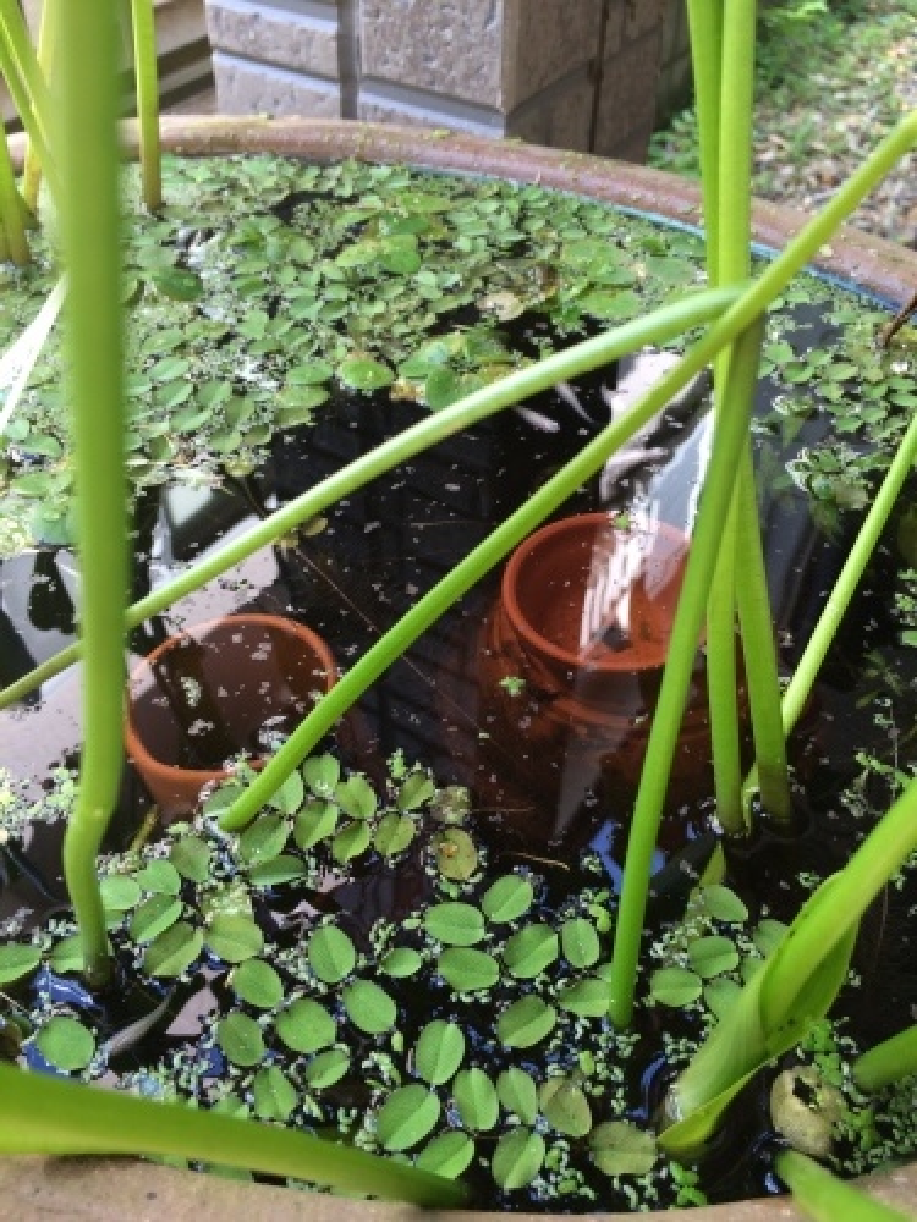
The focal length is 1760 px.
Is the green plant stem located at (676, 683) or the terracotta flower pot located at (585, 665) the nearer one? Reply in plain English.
It's the green plant stem.
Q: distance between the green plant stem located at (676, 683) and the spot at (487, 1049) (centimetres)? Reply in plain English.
Estimated: 17.4 centimetres.
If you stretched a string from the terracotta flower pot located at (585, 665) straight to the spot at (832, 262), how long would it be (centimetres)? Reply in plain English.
It comes to 30.4 centimetres.
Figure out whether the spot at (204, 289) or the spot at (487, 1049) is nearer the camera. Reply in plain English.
The spot at (487, 1049) sits closer.
